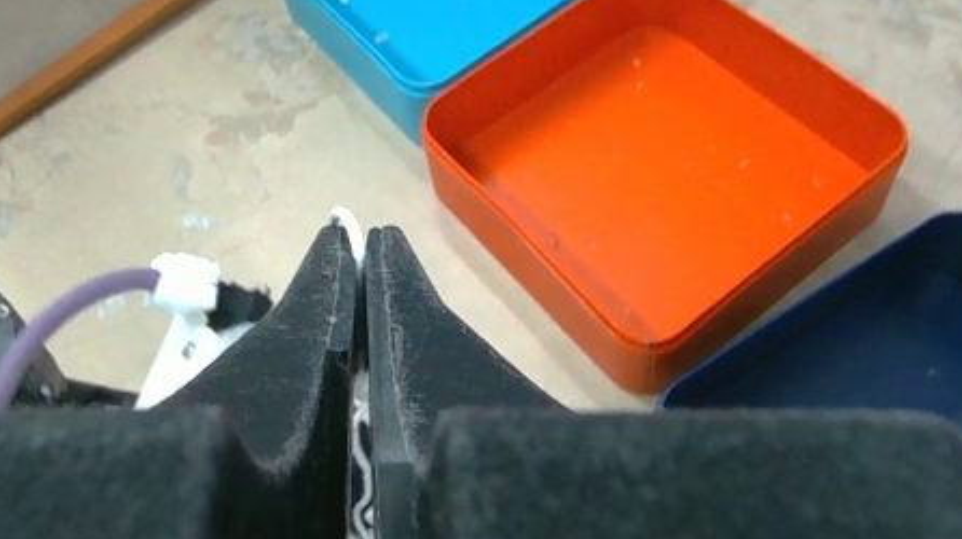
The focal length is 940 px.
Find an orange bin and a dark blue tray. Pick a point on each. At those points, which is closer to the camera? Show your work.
Orange bin: at (667, 162), depth ~ 52.9 cm
Dark blue tray: at (954, 330), depth ~ 44.3 cm
Compare the depths: 44.3 < 52.9
Closer: dark blue tray
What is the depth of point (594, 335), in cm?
44.2
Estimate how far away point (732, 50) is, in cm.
54.0
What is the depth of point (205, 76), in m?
0.639
